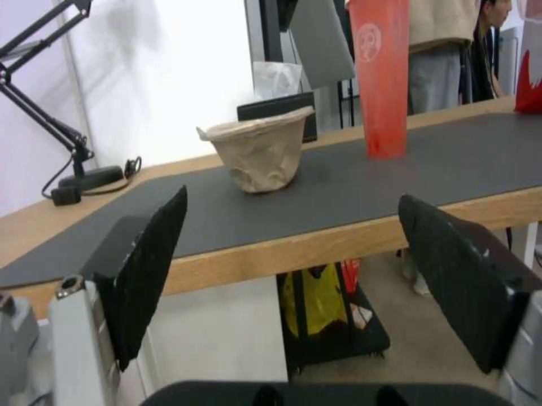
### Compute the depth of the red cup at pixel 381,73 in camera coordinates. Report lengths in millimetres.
Looks like 370 mm.

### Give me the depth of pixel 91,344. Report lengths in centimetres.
6.4 cm or so.

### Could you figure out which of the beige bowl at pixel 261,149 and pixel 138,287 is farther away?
The beige bowl at pixel 261,149, it's more distant.

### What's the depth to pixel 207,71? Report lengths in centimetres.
Around 83.3 cm.

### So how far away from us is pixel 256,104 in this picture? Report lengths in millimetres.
704 mm or so.

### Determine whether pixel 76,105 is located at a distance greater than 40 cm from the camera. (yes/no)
Yes.

